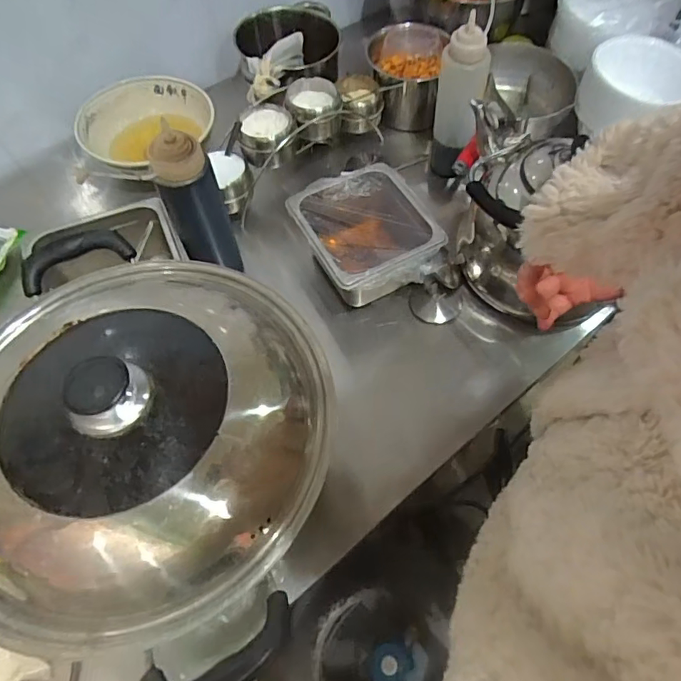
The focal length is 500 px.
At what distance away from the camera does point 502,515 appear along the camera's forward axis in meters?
0.372

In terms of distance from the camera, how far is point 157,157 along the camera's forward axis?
0.554 meters

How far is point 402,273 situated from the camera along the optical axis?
2.075ft

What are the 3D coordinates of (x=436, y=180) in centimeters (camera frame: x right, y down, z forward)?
(16.2, -26.8, 82.2)

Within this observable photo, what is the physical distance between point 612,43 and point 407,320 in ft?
1.880

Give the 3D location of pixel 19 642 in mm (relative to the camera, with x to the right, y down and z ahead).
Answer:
(-205, 194, 354)

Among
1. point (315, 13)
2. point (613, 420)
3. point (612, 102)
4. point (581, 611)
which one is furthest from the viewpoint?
point (315, 13)

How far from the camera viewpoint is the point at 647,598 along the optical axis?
16.7 centimetres

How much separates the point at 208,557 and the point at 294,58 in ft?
2.474

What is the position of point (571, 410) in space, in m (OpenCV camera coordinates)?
(0.138, 0.041, 0.290)

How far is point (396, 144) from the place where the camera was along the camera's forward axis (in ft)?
2.845

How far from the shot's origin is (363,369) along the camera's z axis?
669 mm

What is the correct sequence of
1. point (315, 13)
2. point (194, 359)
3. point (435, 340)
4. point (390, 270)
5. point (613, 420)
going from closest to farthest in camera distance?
point (613, 420) → point (194, 359) → point (390, 270) → point (435, 340) → point (315, 13)

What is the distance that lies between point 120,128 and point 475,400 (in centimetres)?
73.8

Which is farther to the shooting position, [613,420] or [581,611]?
[613,420]

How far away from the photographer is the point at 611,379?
24.7cm

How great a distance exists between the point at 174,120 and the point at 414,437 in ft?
2.200

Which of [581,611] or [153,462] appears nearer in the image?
[581,611]

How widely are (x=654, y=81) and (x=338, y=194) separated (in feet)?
1.900

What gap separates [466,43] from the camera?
2.109 ft

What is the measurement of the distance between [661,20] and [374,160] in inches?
20.40

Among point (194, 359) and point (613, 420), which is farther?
point (194, 359)

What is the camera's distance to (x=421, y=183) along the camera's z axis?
828 millimetres
